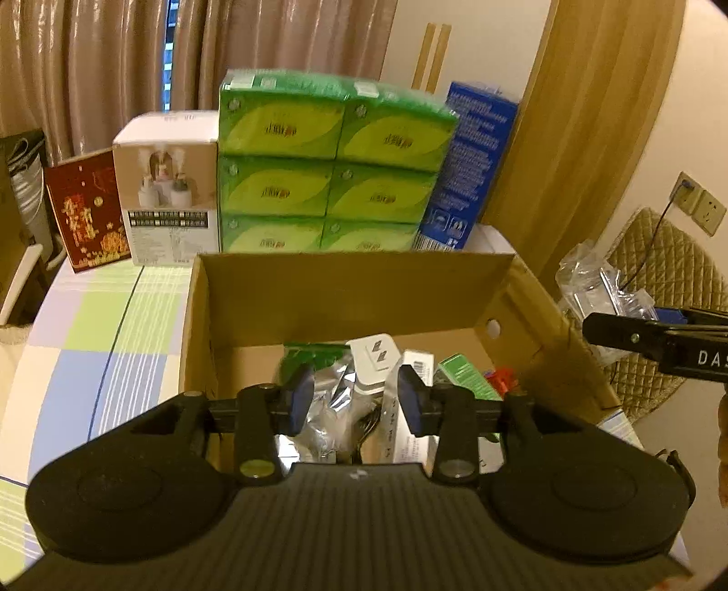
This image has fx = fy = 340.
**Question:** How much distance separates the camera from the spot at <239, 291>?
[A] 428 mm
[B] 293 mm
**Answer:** B

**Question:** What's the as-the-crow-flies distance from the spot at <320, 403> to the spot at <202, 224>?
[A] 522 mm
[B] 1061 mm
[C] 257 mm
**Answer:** C

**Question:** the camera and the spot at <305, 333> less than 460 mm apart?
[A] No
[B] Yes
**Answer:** B

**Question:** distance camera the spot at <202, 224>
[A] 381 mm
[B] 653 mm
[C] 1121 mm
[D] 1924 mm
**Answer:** A

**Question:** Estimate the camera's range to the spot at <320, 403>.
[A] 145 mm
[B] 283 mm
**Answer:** B

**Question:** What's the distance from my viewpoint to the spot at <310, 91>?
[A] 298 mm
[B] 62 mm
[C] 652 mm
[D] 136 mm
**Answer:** A

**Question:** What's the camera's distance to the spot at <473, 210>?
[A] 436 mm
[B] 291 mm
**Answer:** A

